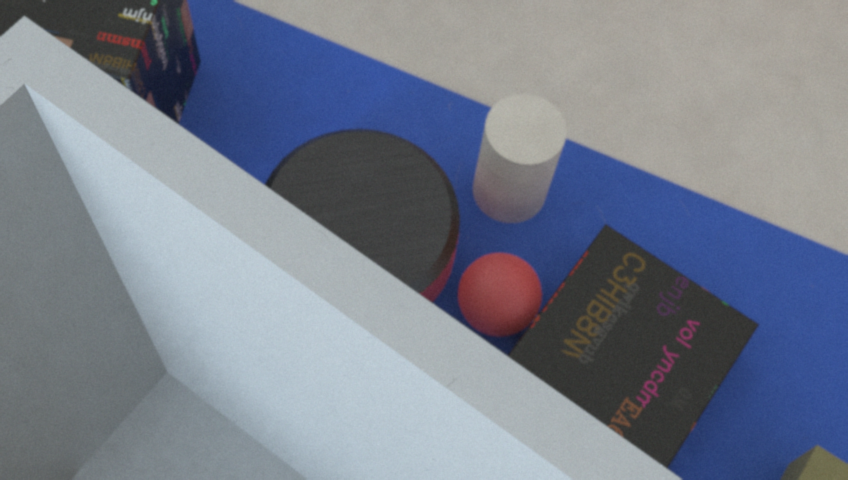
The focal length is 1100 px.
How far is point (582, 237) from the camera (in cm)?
49.7
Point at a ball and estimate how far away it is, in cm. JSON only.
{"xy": [499, 294], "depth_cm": 44.6}
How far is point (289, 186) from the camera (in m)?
0.460
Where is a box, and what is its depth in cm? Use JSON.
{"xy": [634, 344], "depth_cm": 44.5}
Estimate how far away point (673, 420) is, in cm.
43.3
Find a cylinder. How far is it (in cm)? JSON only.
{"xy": [518, 157], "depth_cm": 44.9}
